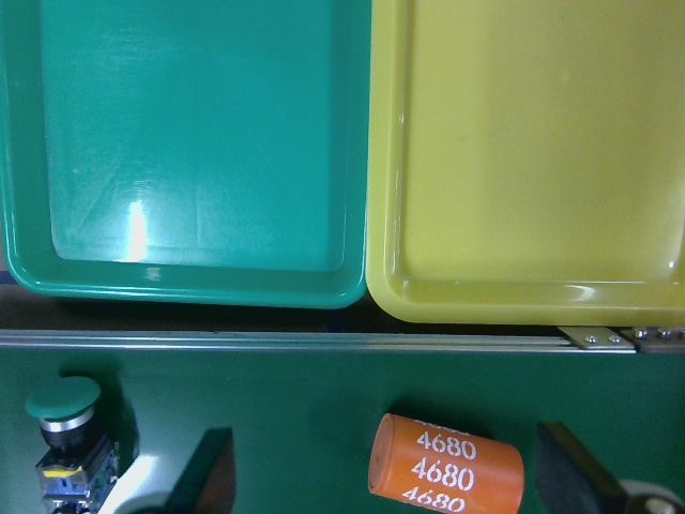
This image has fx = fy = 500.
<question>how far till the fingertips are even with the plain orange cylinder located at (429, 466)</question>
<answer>11.6 cm</answer>
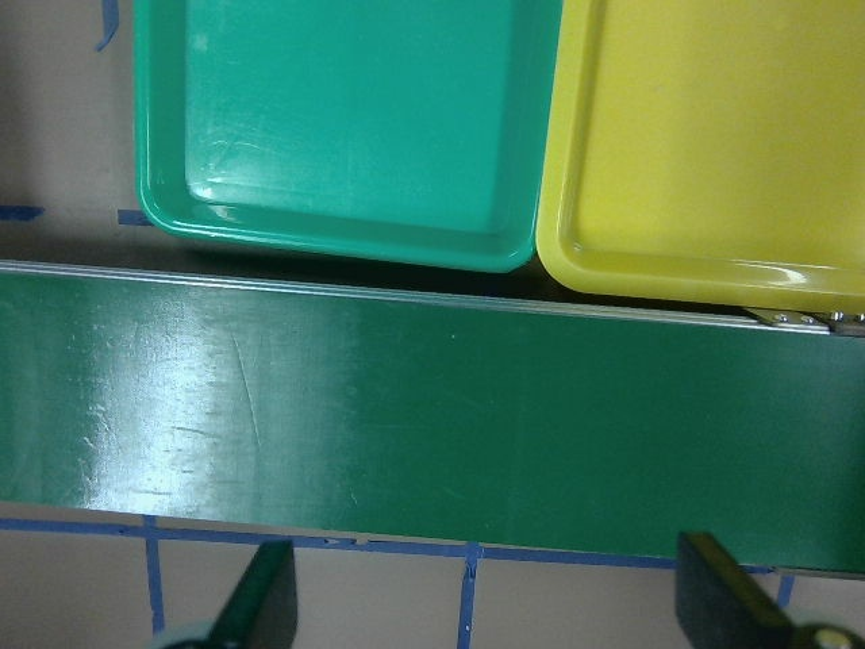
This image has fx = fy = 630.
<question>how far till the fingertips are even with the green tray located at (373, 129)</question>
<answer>25.0 cm</answer>
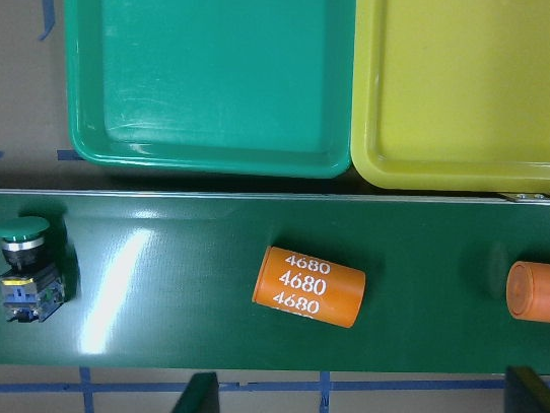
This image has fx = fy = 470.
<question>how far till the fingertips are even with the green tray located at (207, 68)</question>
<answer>28.0 cm</answer>
